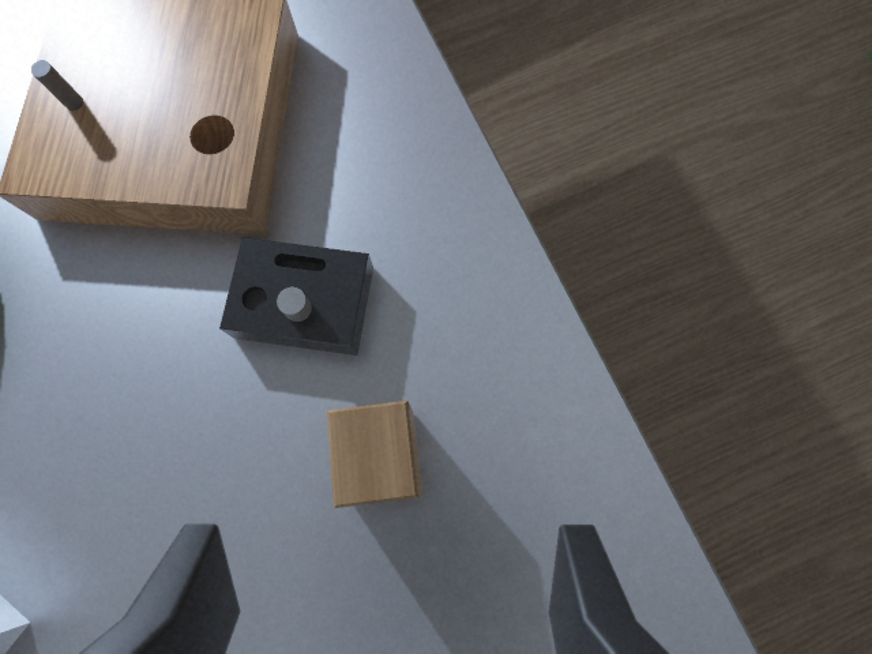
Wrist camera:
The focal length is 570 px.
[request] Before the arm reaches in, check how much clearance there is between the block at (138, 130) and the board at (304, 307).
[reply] 10 mm
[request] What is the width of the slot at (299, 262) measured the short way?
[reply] 7 mm
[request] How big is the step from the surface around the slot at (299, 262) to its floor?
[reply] 8 mm
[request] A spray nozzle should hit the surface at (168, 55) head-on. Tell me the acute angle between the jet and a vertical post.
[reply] 0 deg
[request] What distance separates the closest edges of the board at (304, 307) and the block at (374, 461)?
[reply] 32 mm
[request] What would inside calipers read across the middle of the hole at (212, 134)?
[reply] 23 mm
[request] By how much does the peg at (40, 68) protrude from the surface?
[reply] 26 mm
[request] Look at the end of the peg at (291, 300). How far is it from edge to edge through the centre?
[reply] 13 mm
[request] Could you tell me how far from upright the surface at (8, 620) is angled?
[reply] 0 deg
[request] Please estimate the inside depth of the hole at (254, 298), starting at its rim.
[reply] 5 mm
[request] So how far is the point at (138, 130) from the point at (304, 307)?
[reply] 131 mm
